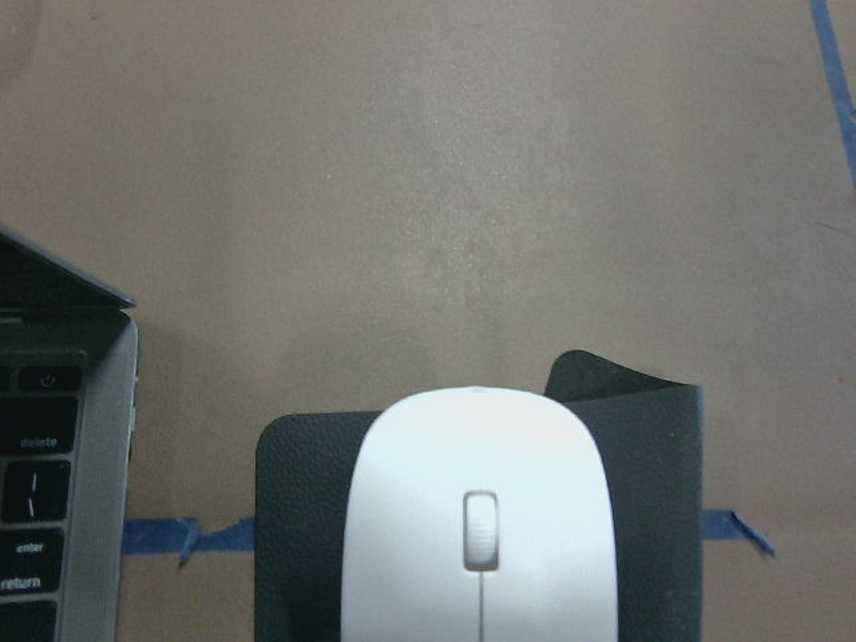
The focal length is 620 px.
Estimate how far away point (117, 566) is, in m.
0.174
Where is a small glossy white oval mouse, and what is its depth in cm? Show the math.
Position in the image: (479, 541)
Endpoints: (348, 514), (610, 514)
Apparent span = 610 - 348 = 262 px
Actual span ≈ 5.4 cm
Distance = focal length × actual span / apparent span = 620 × 5.4 / 262 = 12.8 cm
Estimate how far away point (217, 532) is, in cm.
18.9
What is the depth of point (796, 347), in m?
0.244
